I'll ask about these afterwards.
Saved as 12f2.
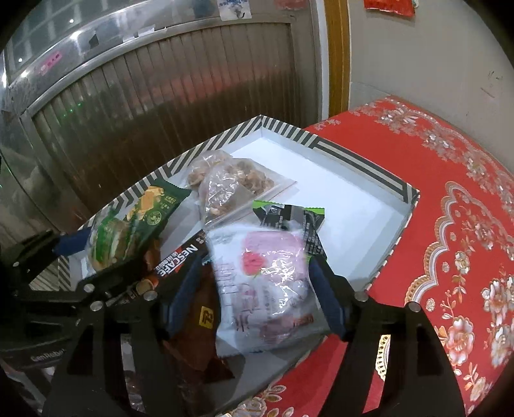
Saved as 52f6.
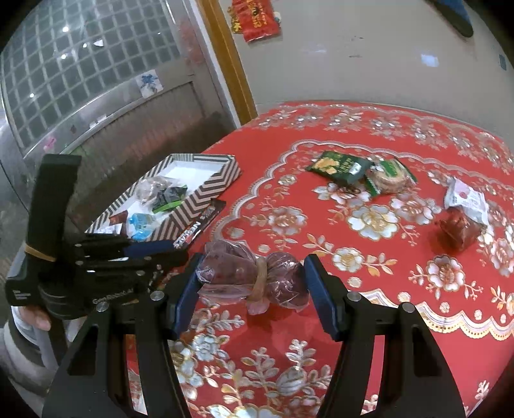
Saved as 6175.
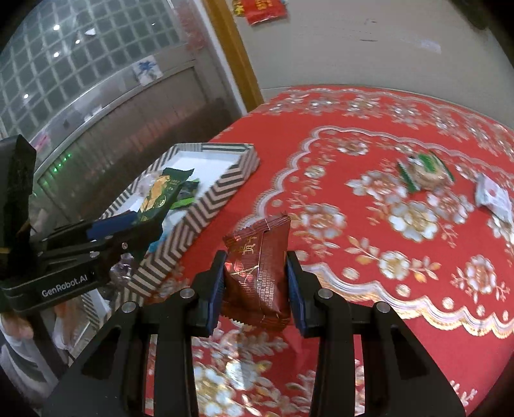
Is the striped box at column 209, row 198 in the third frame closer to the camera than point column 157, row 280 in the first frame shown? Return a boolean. false
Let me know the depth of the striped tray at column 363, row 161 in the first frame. 17.1 cm
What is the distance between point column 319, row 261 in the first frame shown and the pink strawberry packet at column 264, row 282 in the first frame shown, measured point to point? 3.3 cm
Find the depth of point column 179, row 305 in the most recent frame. 6.7 cm
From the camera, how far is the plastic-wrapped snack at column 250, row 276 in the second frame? 10.8 cm
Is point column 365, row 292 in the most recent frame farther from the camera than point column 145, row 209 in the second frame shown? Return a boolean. false
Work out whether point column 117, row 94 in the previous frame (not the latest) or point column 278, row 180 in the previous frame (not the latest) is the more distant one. point column 117, row 94 in the previous frame (not the latest)
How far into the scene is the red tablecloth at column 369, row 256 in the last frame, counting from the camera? 15.4 cm
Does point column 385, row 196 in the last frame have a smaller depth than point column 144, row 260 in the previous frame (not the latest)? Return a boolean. false
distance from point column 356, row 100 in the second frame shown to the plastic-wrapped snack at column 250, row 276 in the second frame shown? 67.6 cm
